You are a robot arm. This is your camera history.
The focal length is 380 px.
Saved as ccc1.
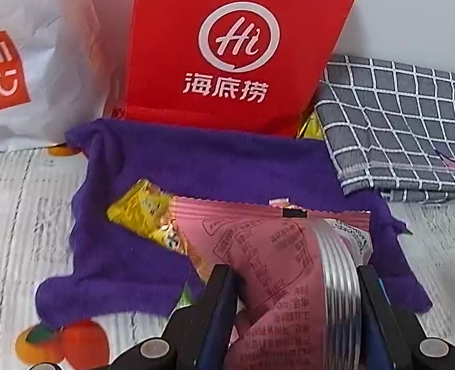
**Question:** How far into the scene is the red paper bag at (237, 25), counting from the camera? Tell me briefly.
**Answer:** Looks like 368 mm.

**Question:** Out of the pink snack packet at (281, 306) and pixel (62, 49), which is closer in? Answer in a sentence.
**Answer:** That's the pink snack packet at (281, 306).

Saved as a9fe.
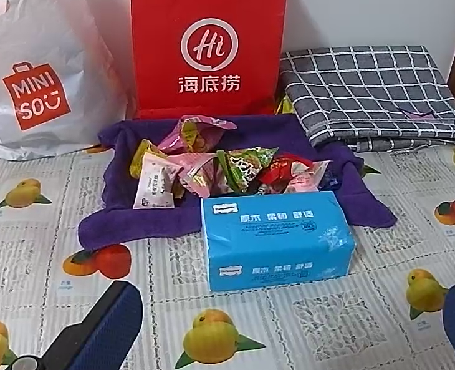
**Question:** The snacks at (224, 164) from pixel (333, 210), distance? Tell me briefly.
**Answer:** 138 mm or so.

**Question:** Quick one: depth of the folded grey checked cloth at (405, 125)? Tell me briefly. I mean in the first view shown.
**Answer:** Approximately 527 mm.

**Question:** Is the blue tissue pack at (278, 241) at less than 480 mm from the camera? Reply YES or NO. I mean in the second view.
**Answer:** YES

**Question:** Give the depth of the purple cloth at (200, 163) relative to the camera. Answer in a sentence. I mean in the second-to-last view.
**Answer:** I'd estimate 456 mm.

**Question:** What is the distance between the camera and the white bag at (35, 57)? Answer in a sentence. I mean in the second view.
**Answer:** The depth is 463 mm.

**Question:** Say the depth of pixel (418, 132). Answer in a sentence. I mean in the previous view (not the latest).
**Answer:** I'd say 531 mm.

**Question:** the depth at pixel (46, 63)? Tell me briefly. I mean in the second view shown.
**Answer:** Roughly 474 mm from the viewpoint.

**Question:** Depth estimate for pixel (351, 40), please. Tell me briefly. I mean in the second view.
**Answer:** 692 mm from the camera.

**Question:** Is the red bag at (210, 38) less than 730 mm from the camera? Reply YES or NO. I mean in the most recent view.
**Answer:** YES

